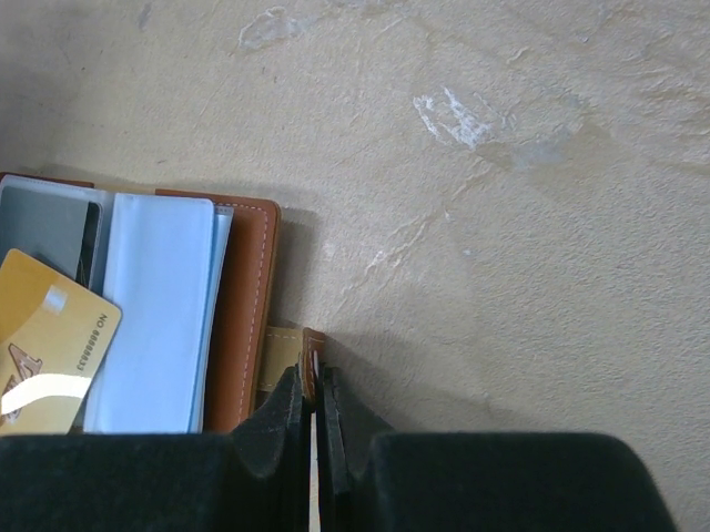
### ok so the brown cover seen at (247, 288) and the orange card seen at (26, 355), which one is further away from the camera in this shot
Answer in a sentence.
My answer is the orange card.

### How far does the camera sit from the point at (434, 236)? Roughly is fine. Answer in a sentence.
I'd estimate 6 inches.

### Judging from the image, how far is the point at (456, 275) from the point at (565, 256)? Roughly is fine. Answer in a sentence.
I get 1 inch.

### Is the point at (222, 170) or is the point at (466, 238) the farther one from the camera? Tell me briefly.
the point at (222, 170)

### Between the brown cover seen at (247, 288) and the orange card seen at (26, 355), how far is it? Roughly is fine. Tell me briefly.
Just about 4 inches.

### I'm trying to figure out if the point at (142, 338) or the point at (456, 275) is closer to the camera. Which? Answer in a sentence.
I'd say the point at (456, 275).

